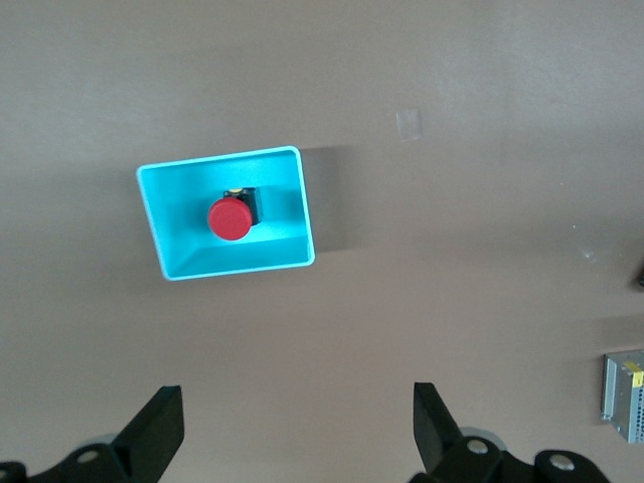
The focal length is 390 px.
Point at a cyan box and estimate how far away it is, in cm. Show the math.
Location: (292, 216)
Edge pixels: (150, 225), (307, 204)
Size in pixels = √((307 − 150)² + (225 − 204)²) = 158 px
True size ≈ 15.4 cm
Distance = focal length × true size ÷ size in pixels = 390 × 15.4 ÷ 158 = 38.0 cm
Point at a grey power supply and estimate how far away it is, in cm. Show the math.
Location: (623, 394)
Edge pixels: (622, 351), (622, 436)
Size in pixels = 436 − 351 = 85 px
True size ≈ 10.3 cm
Distance = focal length × true size ÷ size in pixels = 390 × 10.3 ÷ 85 = 47.3 cm
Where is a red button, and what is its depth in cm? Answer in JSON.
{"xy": [229, 219], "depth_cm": 34.2}
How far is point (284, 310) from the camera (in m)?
0.453
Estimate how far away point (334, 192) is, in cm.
41.1
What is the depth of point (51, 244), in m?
0.432
